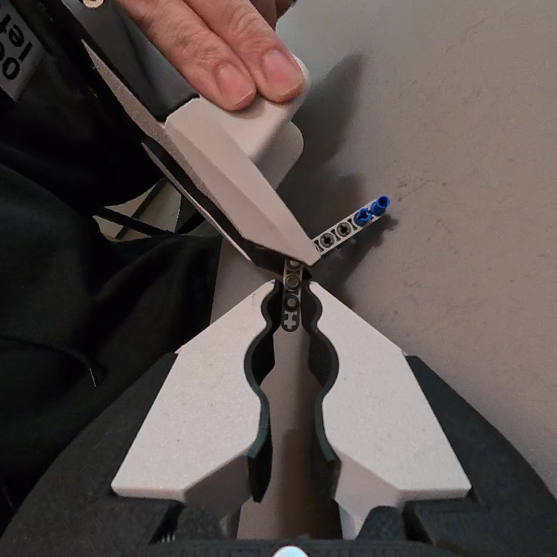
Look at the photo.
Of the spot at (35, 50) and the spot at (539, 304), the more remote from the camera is the spot at (35, 50).
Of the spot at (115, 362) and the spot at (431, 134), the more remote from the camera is the spot at (115, 362).
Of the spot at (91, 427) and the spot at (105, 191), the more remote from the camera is the spot at (105, 191).
